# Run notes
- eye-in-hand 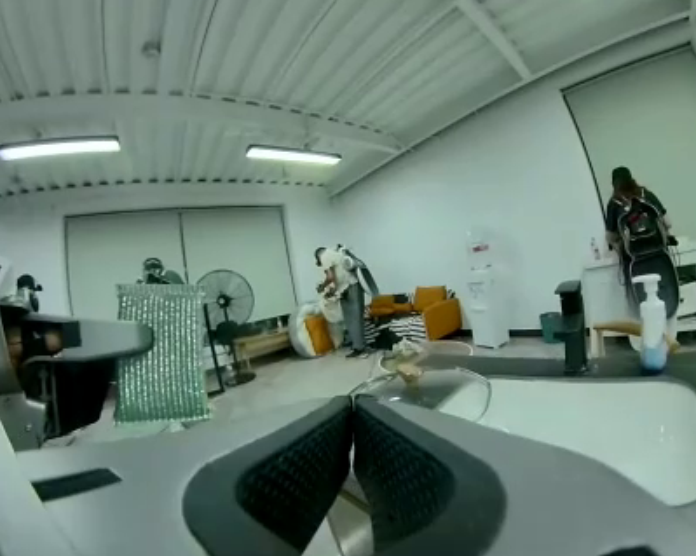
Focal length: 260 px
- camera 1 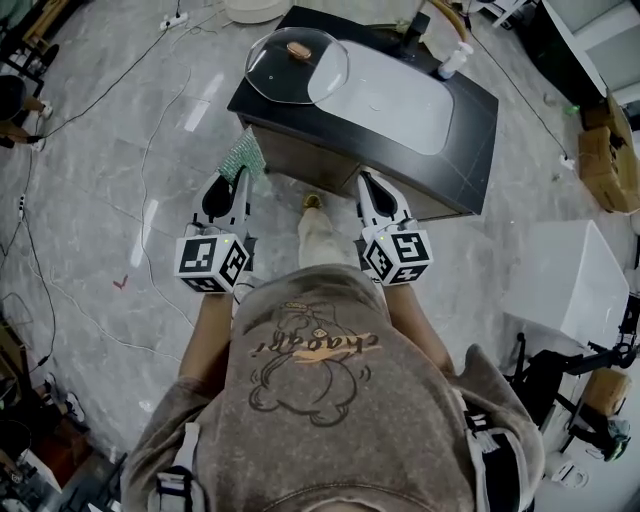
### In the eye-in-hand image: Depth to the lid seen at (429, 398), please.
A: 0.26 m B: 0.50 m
B

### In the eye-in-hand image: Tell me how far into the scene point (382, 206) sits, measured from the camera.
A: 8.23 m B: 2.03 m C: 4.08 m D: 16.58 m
C

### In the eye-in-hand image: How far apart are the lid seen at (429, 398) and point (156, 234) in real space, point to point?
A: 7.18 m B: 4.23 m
B

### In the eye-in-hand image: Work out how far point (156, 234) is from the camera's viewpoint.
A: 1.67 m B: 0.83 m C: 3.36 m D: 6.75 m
C

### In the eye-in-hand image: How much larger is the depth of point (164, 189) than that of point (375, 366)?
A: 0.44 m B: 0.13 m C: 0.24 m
A

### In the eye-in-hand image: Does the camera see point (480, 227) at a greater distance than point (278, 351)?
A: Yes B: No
B

